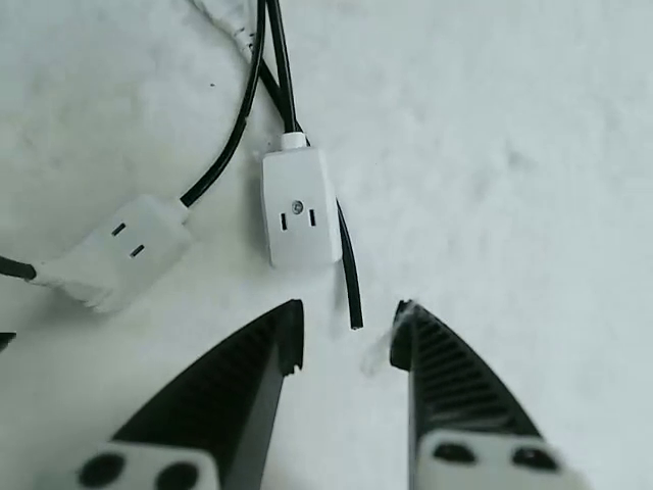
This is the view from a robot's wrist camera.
> Is it the grounded socket at <297, 209> or the spot at pixel <245, 358> that's farther from the camera?
grounded socket at <297, 209>
> Checking: how far is the spot at pixel <360, 18> from my camera right now (meters)?
0.209
> Tell me the distance from the viewpoint to the spot at pixel <517, 47>. Measure in meters.
0.207
> Camera distance of the spot at pixel <353, 273> (meters)?
0.202
> Guess how far the spot at pixel <212, 404> is from the lens. Measure in meters.
0.090
